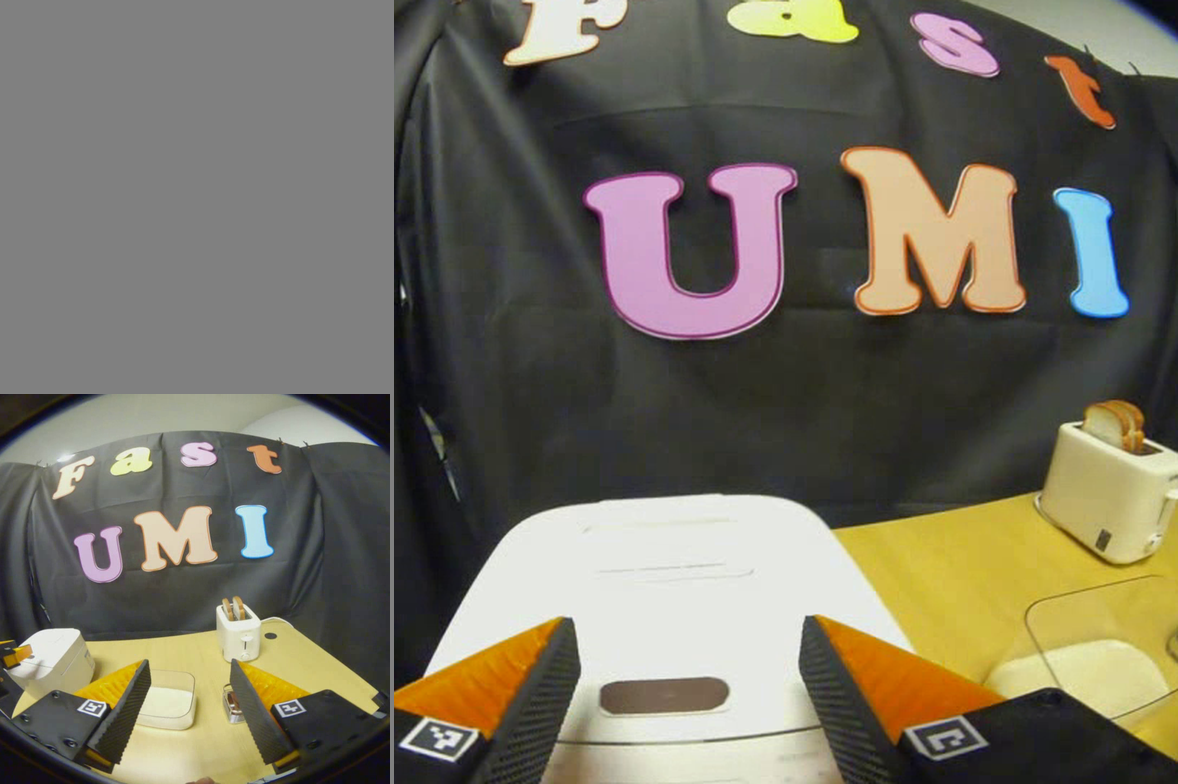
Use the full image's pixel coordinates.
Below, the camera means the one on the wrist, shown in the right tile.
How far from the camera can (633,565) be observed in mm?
238

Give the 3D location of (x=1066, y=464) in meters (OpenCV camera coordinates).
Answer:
(0.414, 0.103, 0.573)

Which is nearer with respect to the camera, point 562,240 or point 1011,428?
point 562,240

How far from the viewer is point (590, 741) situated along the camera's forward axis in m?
0.109

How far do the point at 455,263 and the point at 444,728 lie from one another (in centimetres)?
64.4

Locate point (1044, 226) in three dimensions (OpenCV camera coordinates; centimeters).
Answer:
(47.8, -33.9, 68.3)

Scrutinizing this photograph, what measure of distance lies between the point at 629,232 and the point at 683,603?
1.873 ft

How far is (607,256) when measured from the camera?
0.595 metres

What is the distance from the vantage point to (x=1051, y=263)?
701 millimetres

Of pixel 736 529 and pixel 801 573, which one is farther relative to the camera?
pixel 736 529

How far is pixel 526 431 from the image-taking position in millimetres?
566

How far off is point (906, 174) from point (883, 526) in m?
0.591

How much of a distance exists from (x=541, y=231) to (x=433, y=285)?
17.8 centimetres

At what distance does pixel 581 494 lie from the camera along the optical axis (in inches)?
23.96

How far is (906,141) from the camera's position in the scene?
614 mm

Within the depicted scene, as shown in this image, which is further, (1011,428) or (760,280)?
(1011,428)

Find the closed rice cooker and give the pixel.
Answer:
(663, 620)

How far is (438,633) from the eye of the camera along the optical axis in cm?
43.7
